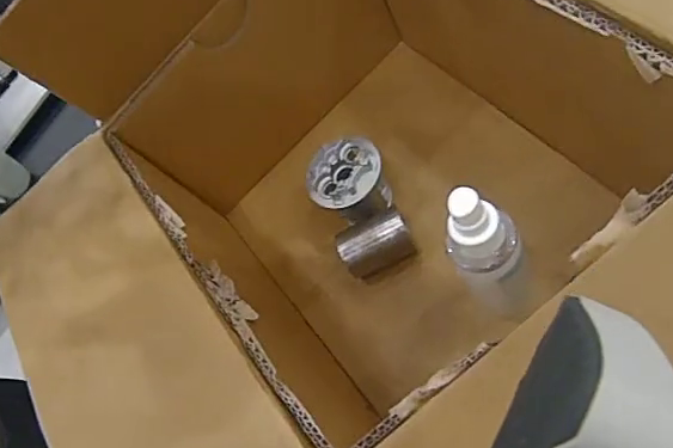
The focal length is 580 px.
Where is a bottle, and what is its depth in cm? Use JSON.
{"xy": [482, 240], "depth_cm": 30.7}
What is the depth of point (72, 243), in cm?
38.2
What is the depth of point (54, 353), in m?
0.349
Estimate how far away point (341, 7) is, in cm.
44.4
